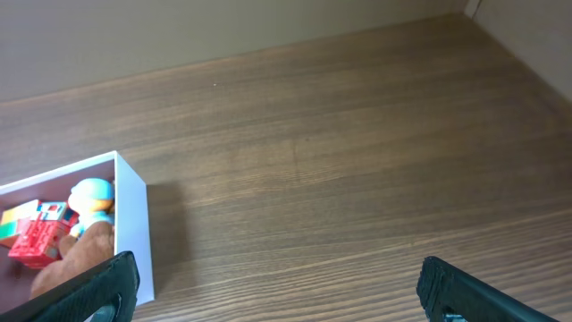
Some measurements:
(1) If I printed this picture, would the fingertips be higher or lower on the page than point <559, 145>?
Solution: Lower.
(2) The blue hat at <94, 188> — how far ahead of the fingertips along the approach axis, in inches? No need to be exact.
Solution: 10 inches.
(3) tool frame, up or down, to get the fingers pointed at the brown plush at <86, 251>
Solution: Down.
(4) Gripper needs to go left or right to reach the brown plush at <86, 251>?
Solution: Left.
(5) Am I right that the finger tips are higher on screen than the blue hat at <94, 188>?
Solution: No.
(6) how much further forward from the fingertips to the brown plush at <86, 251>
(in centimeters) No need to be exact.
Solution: 18 centimeters.
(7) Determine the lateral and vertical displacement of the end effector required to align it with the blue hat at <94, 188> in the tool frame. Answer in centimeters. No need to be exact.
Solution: Left 26 centimeters / down 12 centimeters.
